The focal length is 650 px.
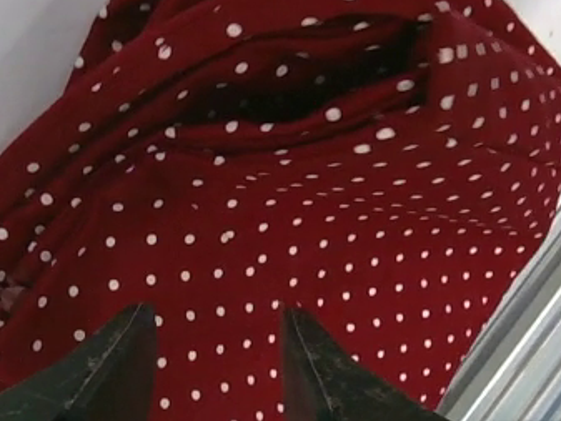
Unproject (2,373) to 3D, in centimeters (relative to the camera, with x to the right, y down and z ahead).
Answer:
(-8.0, 4.7, 18.0)

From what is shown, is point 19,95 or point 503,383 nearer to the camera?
point 19,95

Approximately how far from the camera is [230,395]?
8.61 inches

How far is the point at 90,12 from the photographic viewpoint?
185 millimetres

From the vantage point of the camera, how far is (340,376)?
9.8 centimetres

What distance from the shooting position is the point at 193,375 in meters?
0.21

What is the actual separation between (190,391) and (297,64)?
110 mm

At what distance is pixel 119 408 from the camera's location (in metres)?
0.11

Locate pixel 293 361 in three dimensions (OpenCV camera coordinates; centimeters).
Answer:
(0.2, 2.7, 11.6)

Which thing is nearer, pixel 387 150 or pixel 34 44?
pixel 34 44

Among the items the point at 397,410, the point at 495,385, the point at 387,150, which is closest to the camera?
the point at 397,410

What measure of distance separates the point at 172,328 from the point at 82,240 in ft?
0.14

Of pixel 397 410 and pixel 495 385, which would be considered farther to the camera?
pixel 495 385

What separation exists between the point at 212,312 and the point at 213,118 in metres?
0.06

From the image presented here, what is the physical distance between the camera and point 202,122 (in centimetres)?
19.1

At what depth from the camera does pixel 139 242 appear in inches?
7.74

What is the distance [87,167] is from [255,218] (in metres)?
0.06

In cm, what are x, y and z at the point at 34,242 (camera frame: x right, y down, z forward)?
(-7.1, 0.9, 18.4)

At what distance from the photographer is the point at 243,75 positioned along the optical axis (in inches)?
7.33

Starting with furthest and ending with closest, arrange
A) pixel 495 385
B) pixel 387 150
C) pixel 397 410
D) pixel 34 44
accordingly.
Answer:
1. pixel 495 385
2. pixel 387 150
3. pixel 34 44
4. pixel 397 410

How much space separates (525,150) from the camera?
0.757 ft

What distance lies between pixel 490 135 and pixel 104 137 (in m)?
0.12
